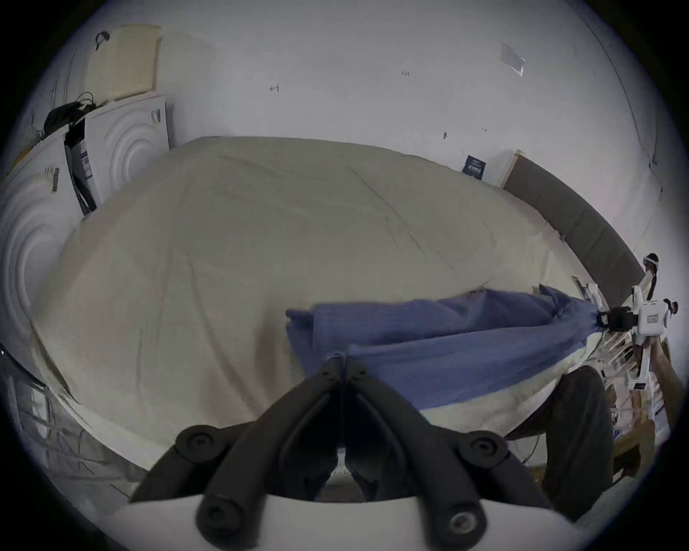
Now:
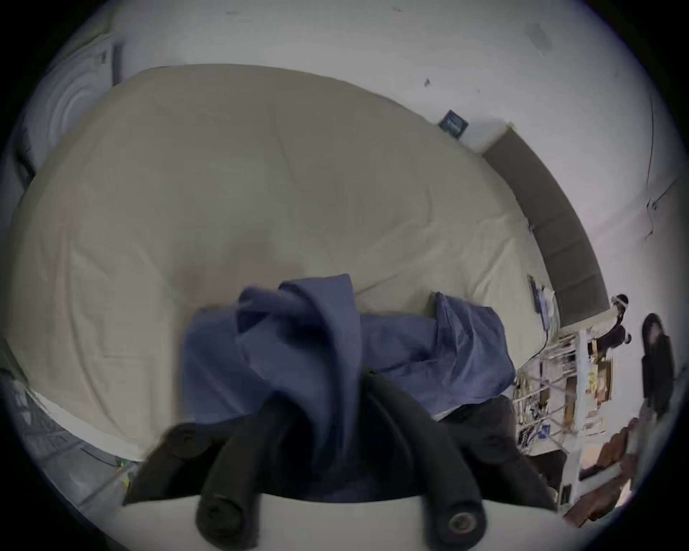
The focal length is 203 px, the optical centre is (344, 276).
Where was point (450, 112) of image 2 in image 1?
[469, 157]
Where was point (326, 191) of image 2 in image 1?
[429, 228]
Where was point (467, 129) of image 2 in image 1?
[485, 168]
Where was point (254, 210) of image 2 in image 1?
[393, 240]
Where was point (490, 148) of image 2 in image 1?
[508, 179]
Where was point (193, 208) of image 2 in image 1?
[345, 237]
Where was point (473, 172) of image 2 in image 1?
[504, 203]
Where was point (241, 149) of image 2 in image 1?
[355, 200]
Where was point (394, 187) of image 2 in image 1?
[465, 223]
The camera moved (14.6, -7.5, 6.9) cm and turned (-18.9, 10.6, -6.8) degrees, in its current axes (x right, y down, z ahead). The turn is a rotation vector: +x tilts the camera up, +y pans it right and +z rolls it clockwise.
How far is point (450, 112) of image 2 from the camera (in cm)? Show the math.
In image 1: (469, 157)
Lens distortion: too large to triangulate
Estimated depth ≈ 79.8 cm
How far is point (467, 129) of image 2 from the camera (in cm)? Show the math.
In image 1: (485, 168)
Lens distortion: too large to triangulate
Estimated depth ≈ 88.3 cm
